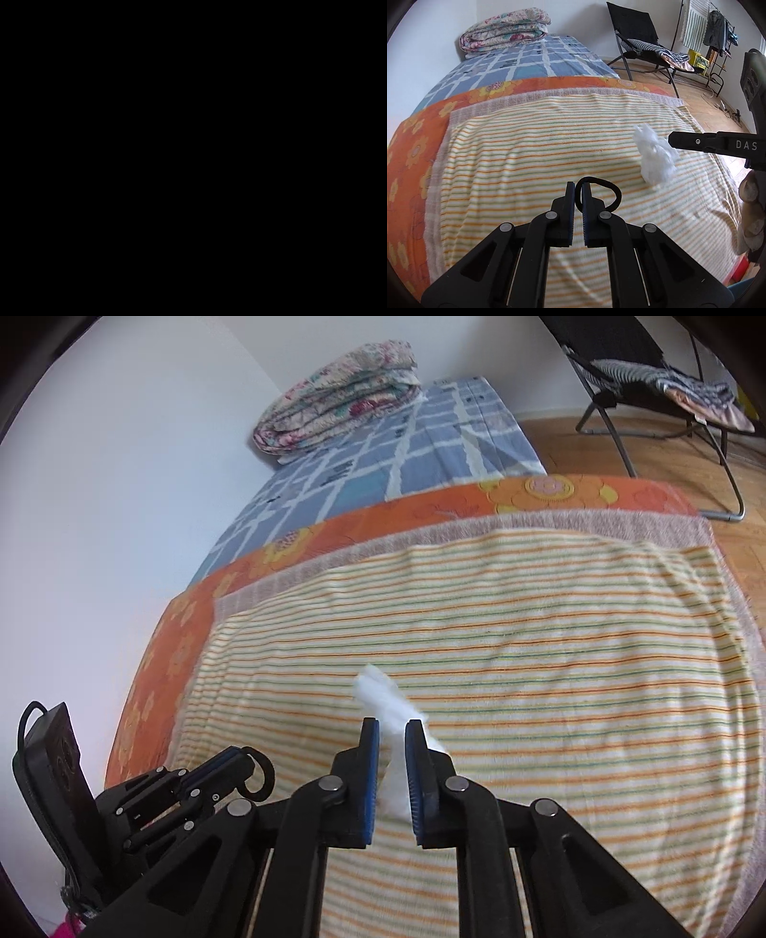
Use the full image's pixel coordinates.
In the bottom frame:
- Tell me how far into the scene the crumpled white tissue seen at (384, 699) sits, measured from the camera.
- Approx. 0.166 m.
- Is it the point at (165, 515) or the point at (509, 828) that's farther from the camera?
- The point at (165, 515).
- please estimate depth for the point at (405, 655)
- Approx. 0.217 m.
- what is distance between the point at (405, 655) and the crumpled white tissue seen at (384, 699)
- Approx. 0.058 m.
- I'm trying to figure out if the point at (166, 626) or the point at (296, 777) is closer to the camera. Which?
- The point at (296, 777).
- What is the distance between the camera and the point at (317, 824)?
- Approx. 0.061 m.
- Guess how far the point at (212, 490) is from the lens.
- Approx. 0.853 m.
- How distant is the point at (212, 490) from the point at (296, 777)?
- Approx. 1.117 m.
